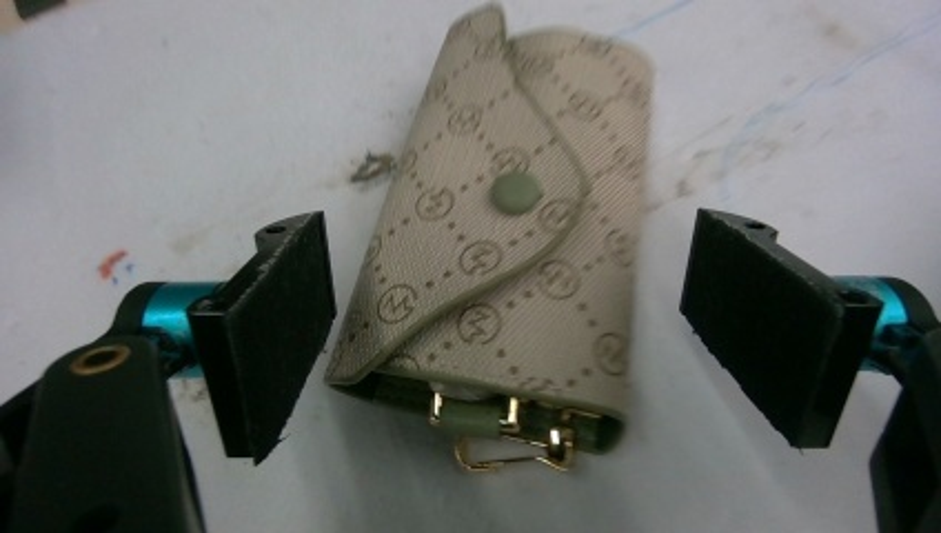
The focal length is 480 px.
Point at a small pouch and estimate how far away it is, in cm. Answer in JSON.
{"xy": [484, 338], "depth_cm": 9.0}
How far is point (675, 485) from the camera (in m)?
0.101
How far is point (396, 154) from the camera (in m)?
0.146
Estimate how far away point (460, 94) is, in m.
0.117
